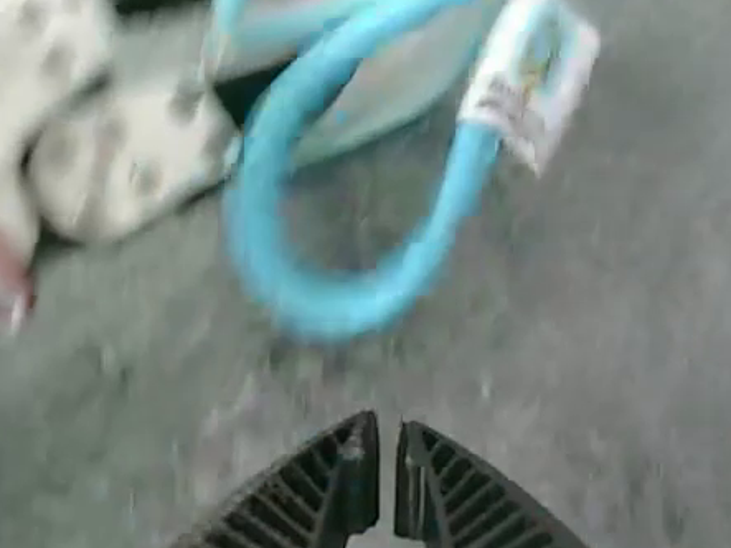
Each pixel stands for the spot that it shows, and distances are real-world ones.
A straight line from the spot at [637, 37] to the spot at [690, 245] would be 11.9 centimeters long.
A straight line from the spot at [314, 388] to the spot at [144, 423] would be 7.0 centimeters long.
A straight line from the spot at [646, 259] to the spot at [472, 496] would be 28.0 centimeters long.
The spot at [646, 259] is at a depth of 36.2 centimeters.
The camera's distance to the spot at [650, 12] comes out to 40.4 centimeters.
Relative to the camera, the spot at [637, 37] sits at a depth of 39.9 centimeters.
